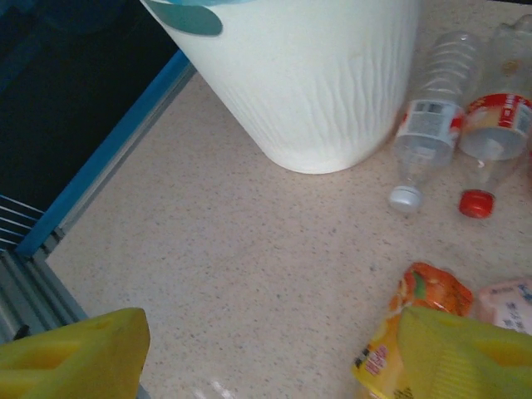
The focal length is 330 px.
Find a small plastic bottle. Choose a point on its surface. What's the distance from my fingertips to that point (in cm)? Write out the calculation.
Where the fingertips would meet: at (272, 323), depth: about 9.3 cm
Small plastic bottle: at (429, 129), depth: about 34.6 cm
Forward = object depth - fingertip depth = 34.6 - 9.3 = 25.3 cm
Right of the fingertips: about 17.2 cm
Down from the fingertips: about -11.3 cm
Distance = sqrt(forward^2 + right^2 + down^2) = sqrt(25.3^2 + 17.2^2 + (-11.3)^2) = 32.6 cm
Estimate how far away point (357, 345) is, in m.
0.344
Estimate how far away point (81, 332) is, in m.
0.074
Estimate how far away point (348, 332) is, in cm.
35.2
